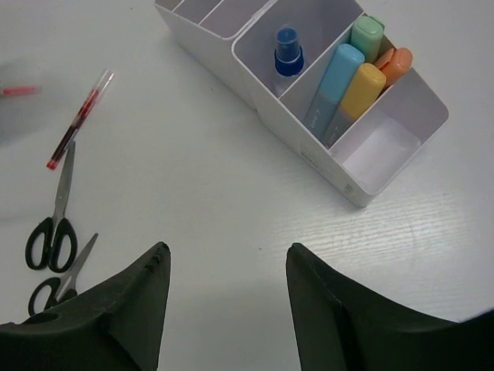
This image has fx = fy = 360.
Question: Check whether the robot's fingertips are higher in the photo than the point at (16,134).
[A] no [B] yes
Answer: A

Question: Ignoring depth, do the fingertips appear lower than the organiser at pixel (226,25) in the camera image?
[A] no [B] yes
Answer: B

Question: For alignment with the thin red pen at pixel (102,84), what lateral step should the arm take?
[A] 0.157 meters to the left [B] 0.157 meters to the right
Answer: A

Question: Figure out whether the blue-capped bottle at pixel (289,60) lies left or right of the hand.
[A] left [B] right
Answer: B

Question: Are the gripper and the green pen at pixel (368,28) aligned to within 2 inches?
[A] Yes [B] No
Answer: B

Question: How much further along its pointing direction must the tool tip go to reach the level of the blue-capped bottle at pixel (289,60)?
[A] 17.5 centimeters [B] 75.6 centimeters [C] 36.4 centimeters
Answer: A

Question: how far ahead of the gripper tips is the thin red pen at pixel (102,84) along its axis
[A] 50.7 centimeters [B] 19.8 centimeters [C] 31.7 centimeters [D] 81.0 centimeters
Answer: C

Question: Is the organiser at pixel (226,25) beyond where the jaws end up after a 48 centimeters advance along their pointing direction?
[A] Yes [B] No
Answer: B

